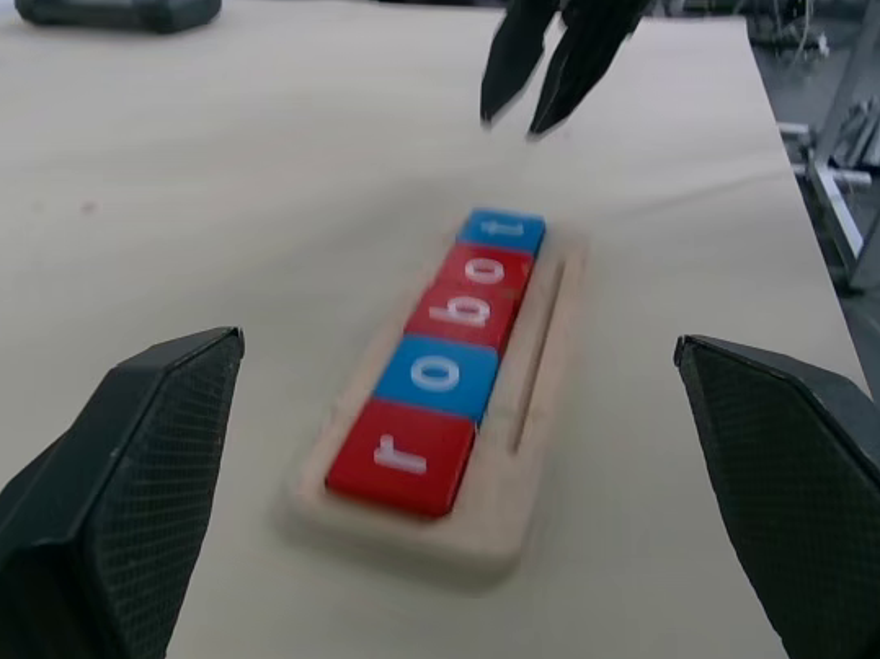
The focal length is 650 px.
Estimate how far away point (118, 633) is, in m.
0.061
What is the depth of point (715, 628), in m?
0.117
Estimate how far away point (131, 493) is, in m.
0.062
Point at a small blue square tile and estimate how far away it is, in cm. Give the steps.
Position in the image: (440, 375)
Edge pixels: (389, 362), (492, 387)
Size in pixels = √((492 - 389)² + (387 - 362)²) = 106 px
Actual size ≈ 2.9 cm
Distance = focal length × actual size / size in pixels = 650 × 2.9 / 106 = 17.8 cm
